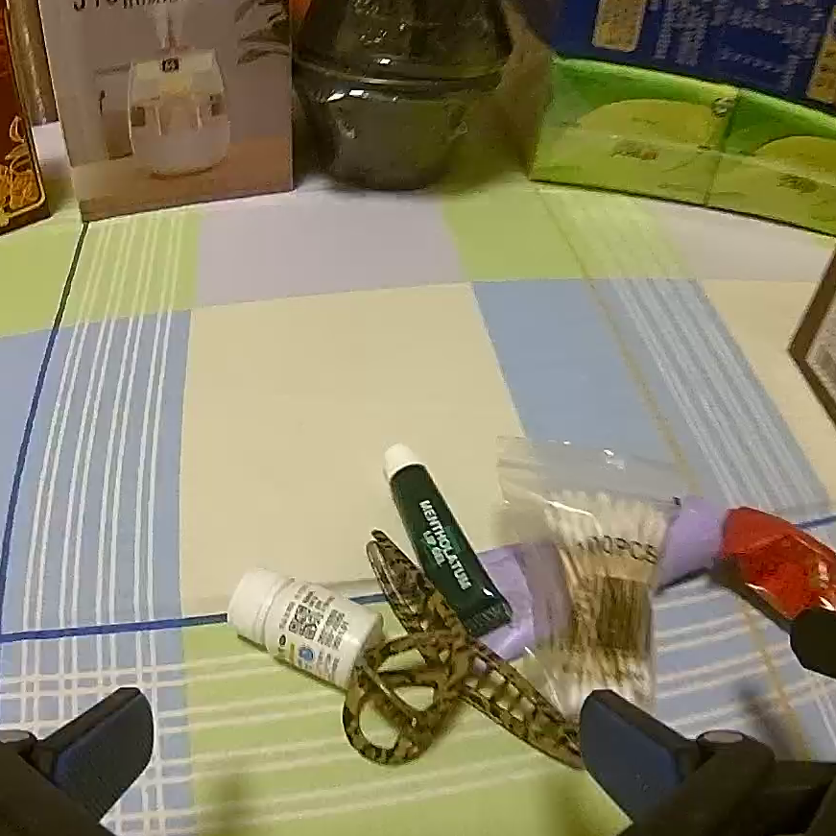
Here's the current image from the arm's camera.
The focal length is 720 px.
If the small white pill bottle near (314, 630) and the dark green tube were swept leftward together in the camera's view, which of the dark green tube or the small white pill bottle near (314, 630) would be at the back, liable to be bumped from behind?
The dark green tube.
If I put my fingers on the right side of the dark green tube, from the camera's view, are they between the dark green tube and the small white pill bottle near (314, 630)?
No.
